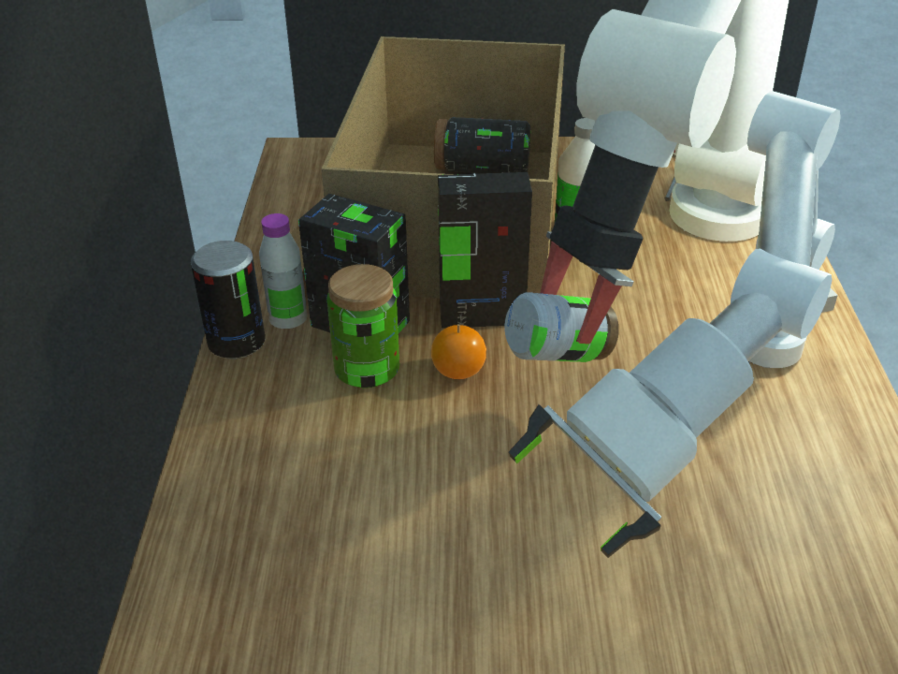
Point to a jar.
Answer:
(557, 329)

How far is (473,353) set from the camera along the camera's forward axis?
1.077m

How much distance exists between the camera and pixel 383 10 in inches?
69.89

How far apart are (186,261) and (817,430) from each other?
1035 millimetres

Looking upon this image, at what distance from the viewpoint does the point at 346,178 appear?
1137 mm

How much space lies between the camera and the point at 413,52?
4.694ft

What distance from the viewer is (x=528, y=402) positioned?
1.080 metres

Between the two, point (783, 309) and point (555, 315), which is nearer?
point (783, 309)

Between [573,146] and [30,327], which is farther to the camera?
[573,146]

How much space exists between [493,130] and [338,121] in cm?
58.8

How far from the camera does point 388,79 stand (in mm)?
1461

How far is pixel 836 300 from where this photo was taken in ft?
3.992

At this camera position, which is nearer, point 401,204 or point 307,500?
point 307,500

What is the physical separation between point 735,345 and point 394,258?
441mm

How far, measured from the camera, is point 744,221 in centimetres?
129.7

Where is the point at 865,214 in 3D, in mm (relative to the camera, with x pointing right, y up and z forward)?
(1205, 353, 2910)

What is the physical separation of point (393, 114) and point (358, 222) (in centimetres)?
46.0

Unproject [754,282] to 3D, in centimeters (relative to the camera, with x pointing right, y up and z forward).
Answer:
(24.5, 4.4, 80.6)
